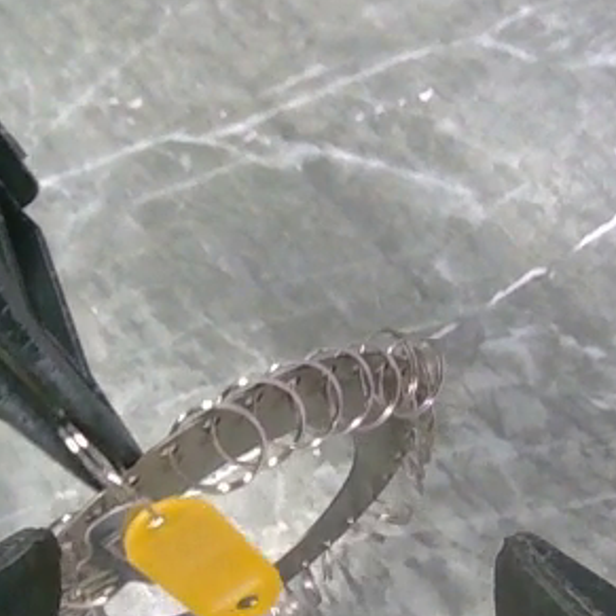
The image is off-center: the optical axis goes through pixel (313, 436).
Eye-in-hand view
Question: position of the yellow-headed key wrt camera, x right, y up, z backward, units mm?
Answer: -25, -28, -207

